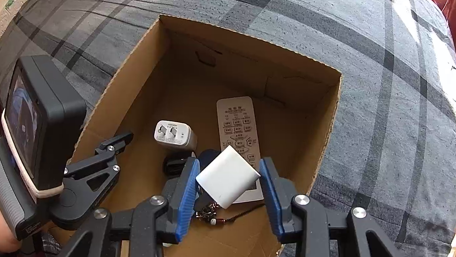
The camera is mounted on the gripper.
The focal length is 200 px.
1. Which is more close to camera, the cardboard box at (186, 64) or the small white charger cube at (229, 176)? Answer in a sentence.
Of the cardboard box at (186, 64) and the small white charger cube at (229, 176), the lower depth value goes to the small white charger cube.
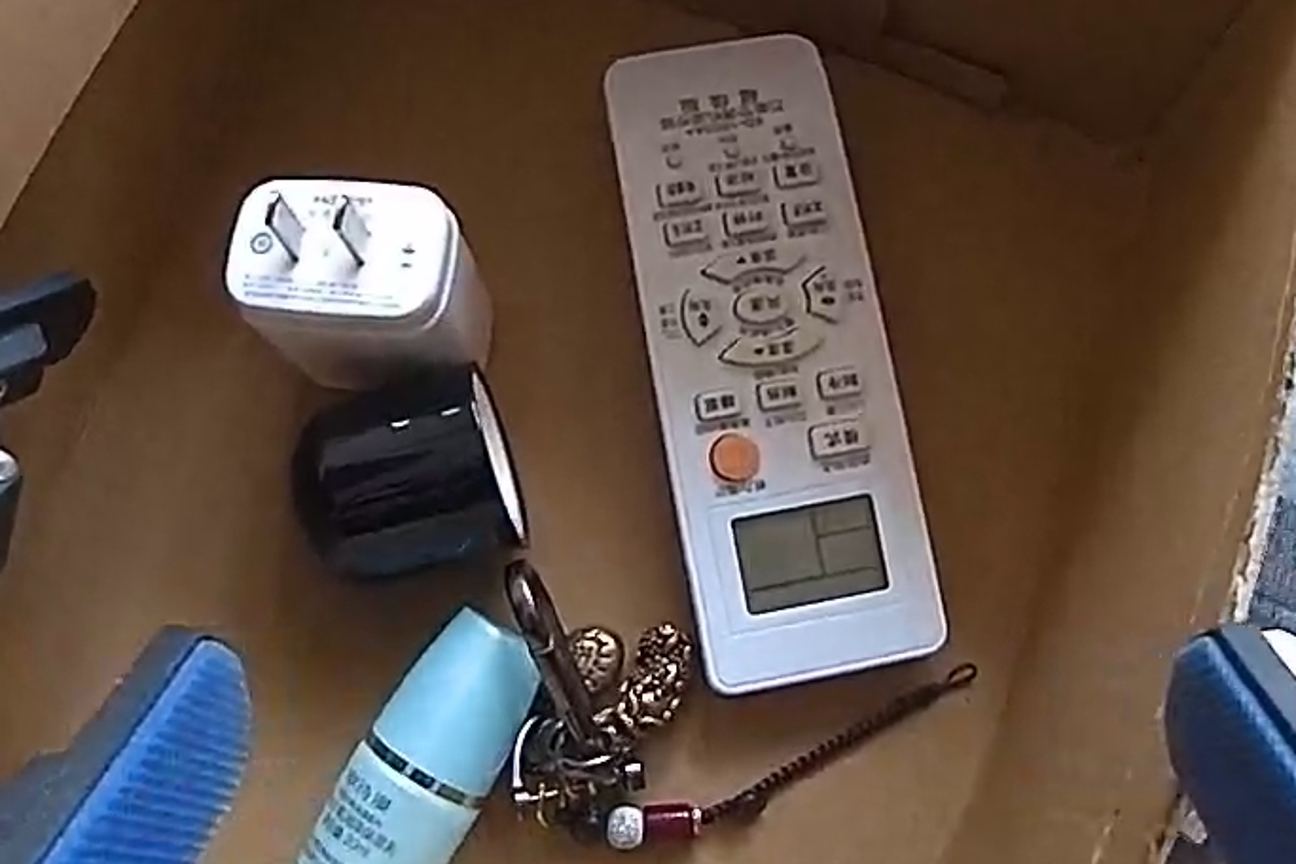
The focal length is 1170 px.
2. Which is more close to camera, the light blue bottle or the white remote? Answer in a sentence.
Of the light blue bottle and the white remote, the lower depth value goes to the light blue bottle.
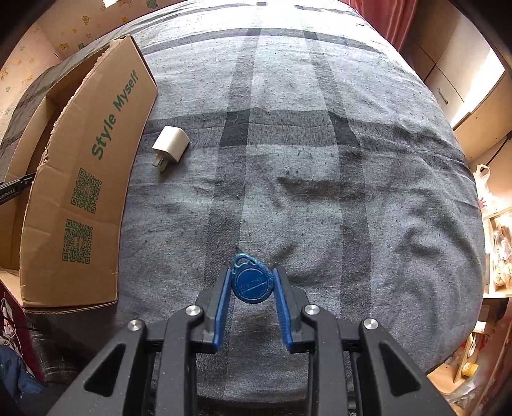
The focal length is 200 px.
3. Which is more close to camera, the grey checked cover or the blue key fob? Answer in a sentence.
Of the grey checked cover and the blue key fob, the lower depth value goes to the blue key fob.
